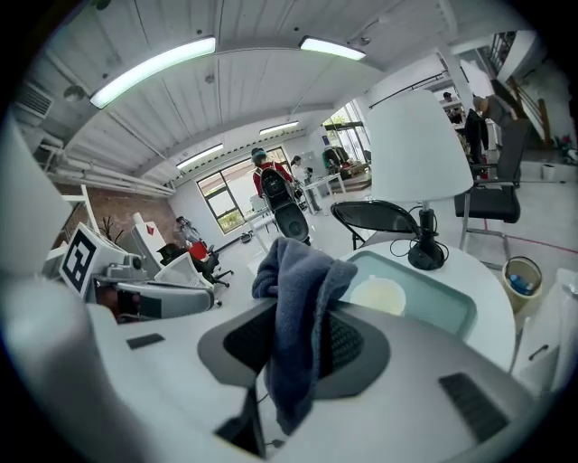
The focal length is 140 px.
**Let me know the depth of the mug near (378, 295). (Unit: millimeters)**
174 mm

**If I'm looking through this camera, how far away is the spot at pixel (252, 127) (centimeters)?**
287.5 cm

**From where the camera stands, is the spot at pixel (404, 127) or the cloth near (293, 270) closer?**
The cloth near (293, 270)

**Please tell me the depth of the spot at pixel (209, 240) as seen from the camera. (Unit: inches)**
156.2 in

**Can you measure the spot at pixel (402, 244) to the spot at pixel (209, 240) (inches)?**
186.2 in

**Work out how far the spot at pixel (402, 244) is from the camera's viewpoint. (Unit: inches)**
14.2 in

